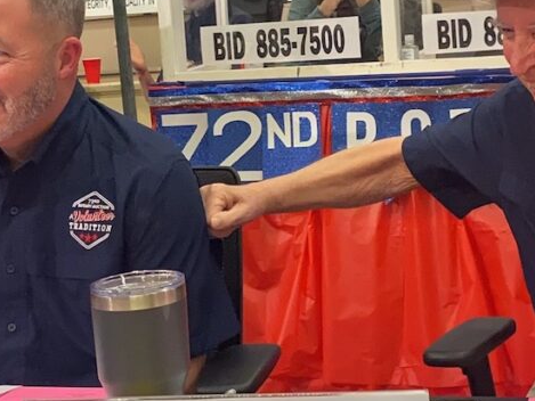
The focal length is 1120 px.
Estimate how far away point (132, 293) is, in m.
1.283
